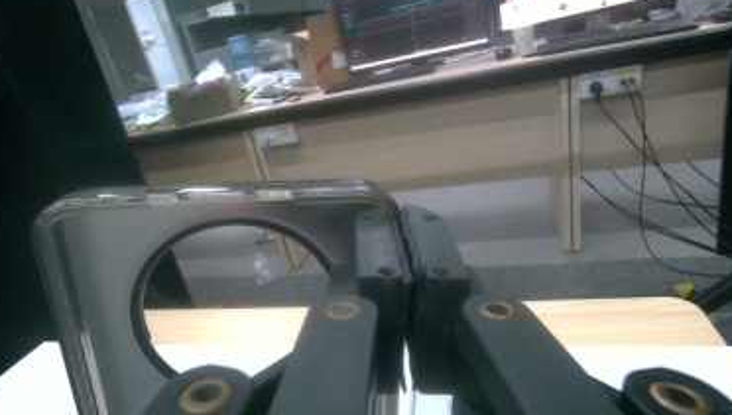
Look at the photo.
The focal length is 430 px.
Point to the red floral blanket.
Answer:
Not found.
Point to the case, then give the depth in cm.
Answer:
(107, 270), 13.1 cm
